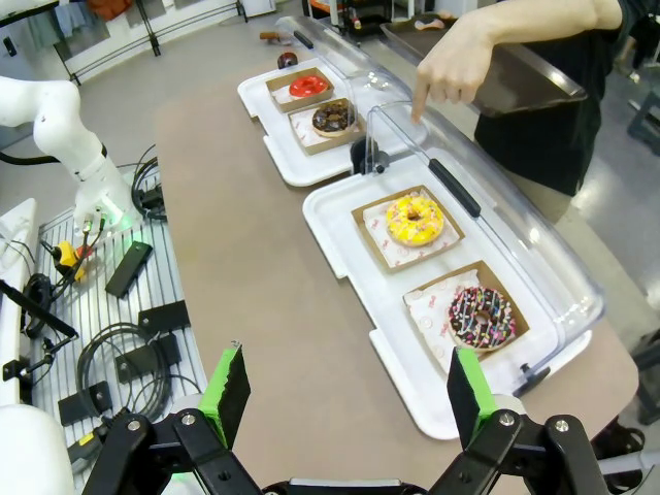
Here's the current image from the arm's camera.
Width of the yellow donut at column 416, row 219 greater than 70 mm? Yes
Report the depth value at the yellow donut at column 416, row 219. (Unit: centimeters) 60
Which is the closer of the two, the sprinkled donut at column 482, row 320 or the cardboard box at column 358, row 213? sprinkled donut
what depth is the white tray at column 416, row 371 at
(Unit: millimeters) 480
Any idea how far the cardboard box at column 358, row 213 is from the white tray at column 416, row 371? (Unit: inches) 11
